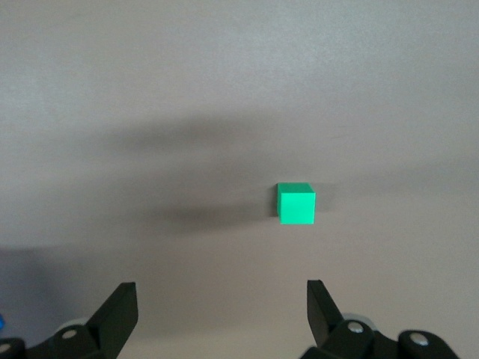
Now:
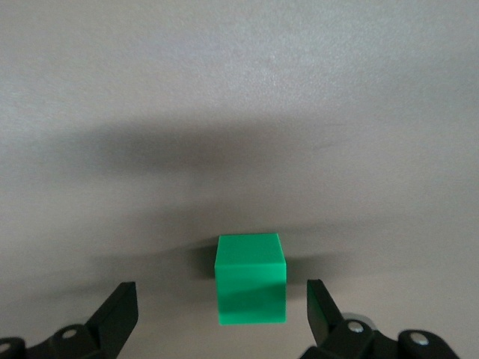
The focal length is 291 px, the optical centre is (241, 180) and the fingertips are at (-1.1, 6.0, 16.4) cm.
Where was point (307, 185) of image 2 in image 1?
[323, 157]
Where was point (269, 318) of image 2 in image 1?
[305, 221]
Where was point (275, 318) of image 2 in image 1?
[308, 220]
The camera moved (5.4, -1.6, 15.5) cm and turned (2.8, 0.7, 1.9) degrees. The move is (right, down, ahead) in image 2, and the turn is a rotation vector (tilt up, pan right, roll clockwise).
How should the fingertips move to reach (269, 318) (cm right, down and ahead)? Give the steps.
Match in image 1: (305, 221)
Lens distortion: small
Corrected for the turn = (305, 221) rotated by (-2.8, -0.7, -1.9) degrees = (303, 233)
Parallax in y = 233 - 318 = -85 px
Pixels from centre = 233 - 180 = 53 px
Depth = (focal length × move down - pixels from centre × move ahead) / parallax = (291 × (-1.6) - 53 × 15.5) / (-85) = (-465.6 - 821.5) / (-85) = -1287.1 / (-85) = 15.1 cm
Right of the camera = (x - centre x) × depth / focal length = (269 - 241) × 15.1 / 291 = 1.5 cm
Down from the camera = (y - centre y) × depth / focal length = (318 - 180) × 15.1 / 291 = 7.2 cm
Offset = (right, down, depth) - fingertips = (1.5, 7.2, 15.1) - (-1.1, 6.0, 16.4) = (2.6, 1.2, -1.3) cm
Is that point where the fingertips would close? maybe
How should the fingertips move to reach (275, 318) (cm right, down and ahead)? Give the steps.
Match in image 1: (308, 220)
Lens distortion: small
Corrected for the turn = (308, 220) rotated by (-2.8, -0.7, -1.9) degrees = (306, 232)
Parallax in y = 232 - 318 = -86 px
Pixels from centre = 232 - 180 = 52 px
Depth = (focal length × move down - pixels from centre × move ahead) / parallax = (291 × (-1.6) - 52 × 15.5) / (-86) = (-465.6 - 806) / (-86) = -1271.6 / (-86) = 14.8 cm
Right of the camera = (x - centre x) × depth / focal length = (275 - 241) × 14.8 / 291 = 1.7 cm
Down from the camera = (y - centre y) × depth / focal length = (318 - 180) × 14.8 / 291 = 7.0 cm
Offset = (right, down, depth) - fingertips = (1.7, 7.0, 14.8) - (-1.1, 6.0, 16.4) = (2.8, 1.0, -1.6) cm
Is that point where the fingertips would close? maybe
